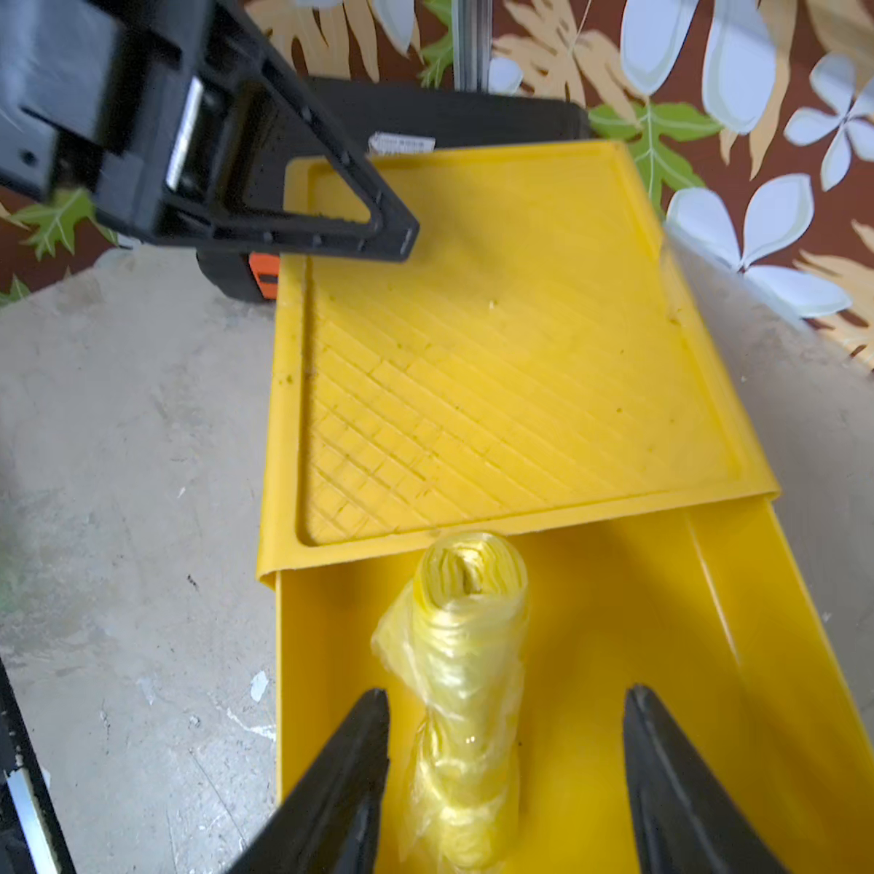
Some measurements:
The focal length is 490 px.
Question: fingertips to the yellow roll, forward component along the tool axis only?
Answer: Around 31 millimeters.

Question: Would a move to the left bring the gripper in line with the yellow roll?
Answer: Yes.

